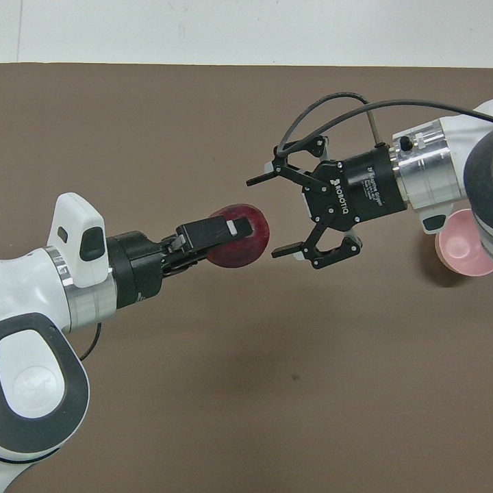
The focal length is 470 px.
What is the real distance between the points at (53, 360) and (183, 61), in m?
0.719
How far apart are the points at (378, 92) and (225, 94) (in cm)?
30.2
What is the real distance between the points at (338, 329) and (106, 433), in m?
0.458
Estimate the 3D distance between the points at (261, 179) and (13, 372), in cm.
33.4
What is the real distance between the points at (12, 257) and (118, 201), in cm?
21.8
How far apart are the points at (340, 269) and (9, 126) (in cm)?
69.0
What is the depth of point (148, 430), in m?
0.831
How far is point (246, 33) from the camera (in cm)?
94.6
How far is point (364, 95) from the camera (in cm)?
92.7
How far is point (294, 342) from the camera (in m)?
0.859
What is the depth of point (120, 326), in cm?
85.7
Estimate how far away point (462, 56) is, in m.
0.943
